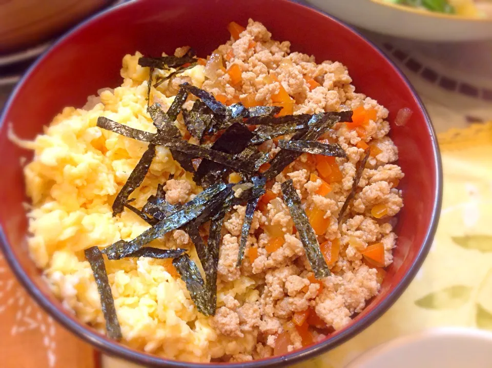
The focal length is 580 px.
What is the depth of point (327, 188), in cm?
19.5
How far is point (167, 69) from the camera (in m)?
0.218
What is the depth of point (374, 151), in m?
0.205
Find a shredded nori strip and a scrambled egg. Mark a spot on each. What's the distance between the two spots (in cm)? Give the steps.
Shredded nori strip: at (166, 224), depth ≈ 19.1 cm
Scrambled egg: at (89, 222), depth ≈ 18.9 cm
Gap across the image ≈ 2.5 cm
Depth gap = 19.1 - 18.9 = 0.2 cm
Straight-line distance = sqrt(gap across the image^2 + depth gap^2) = sqrt(2.5^2 + 0.2^2) = 2.5 cm
